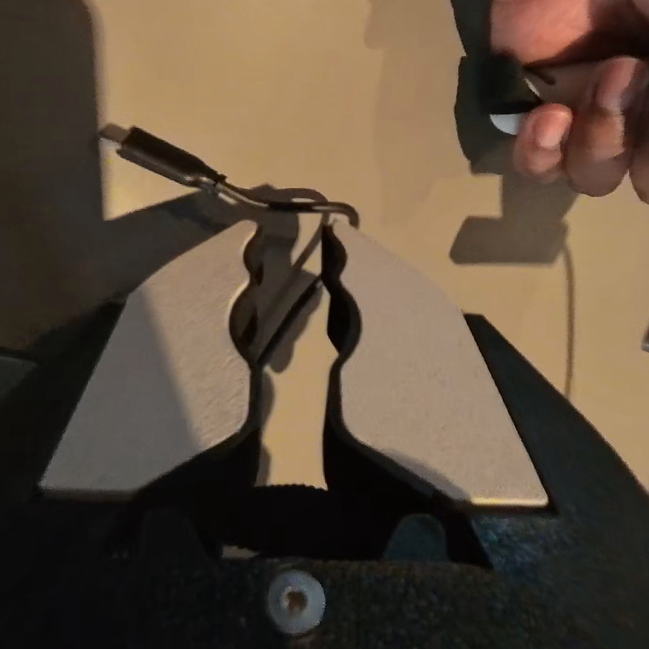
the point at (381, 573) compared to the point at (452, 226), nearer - the point at (381, 573)
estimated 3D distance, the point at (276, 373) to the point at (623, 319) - 22.1 centimetres
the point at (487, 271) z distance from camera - 23.1 centimetres
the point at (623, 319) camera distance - 29.7 centimetres
